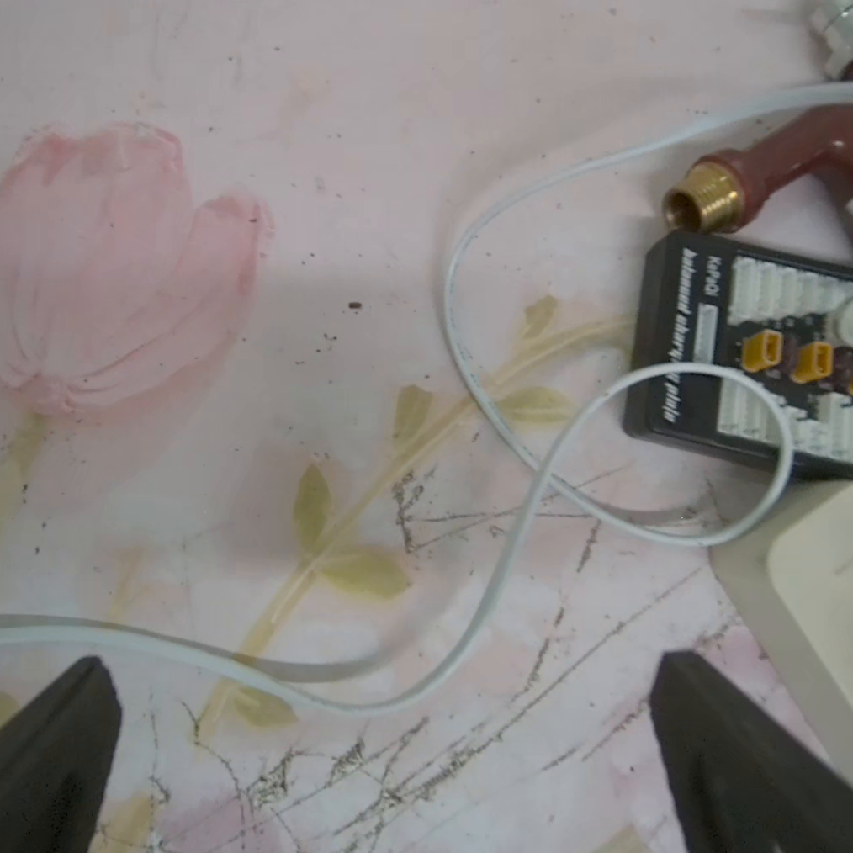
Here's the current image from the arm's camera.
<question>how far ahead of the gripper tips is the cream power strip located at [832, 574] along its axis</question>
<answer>Looks like 58 mm.</answer>
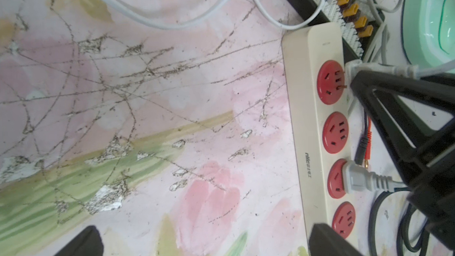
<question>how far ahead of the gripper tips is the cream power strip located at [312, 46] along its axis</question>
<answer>Looks like 124 mm.</answer>
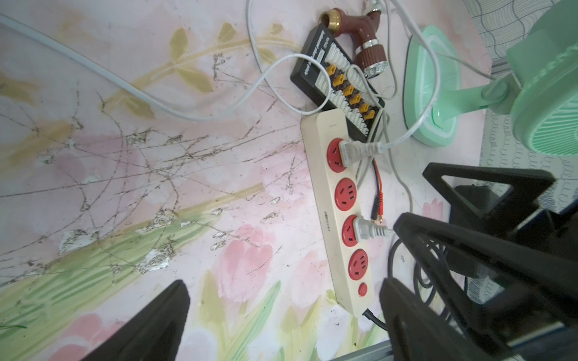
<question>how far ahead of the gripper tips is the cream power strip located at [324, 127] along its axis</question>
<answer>Looks like 157 mm.</answer>
